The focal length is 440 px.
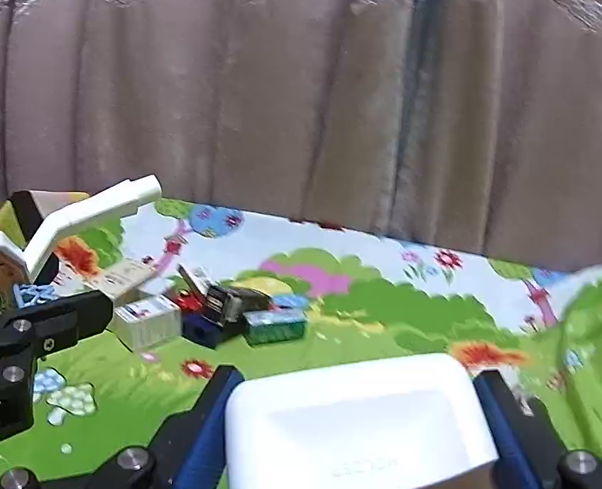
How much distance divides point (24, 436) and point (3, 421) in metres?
0.296

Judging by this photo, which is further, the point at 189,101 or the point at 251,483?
the point at 189,101

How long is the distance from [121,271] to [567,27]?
2.334ft

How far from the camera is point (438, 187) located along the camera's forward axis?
659 mm

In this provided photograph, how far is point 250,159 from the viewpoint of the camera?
0.719 metres

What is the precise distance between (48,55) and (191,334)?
0.605 m

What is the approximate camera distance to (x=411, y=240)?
723 mm

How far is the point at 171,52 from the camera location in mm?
698

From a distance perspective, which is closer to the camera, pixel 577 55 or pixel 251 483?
pixel 251 483

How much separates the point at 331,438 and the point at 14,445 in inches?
14.20

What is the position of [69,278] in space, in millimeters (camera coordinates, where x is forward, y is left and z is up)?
(570, 338, -46)

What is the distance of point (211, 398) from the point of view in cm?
10.0

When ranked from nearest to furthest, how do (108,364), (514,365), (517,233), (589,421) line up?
1. (589,421)
2. (108,364)
3. (514,365)
4. (517,233)

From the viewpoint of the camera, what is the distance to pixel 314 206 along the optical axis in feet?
2.378

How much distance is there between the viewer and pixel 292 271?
67.7 cm

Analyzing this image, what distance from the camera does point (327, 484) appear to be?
82 mm

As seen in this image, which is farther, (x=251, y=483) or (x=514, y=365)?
(x=514, y=365)

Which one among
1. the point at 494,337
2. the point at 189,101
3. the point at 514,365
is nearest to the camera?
the point at 514,365

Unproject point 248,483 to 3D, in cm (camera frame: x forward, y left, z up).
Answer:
(8.4, 1.3, -5.1)

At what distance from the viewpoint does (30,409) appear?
0.342ft

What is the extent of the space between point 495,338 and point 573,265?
9.04 inches

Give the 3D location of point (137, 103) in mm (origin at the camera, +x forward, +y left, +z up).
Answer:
(718, 297, 249)

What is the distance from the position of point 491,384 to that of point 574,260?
0.670 metres
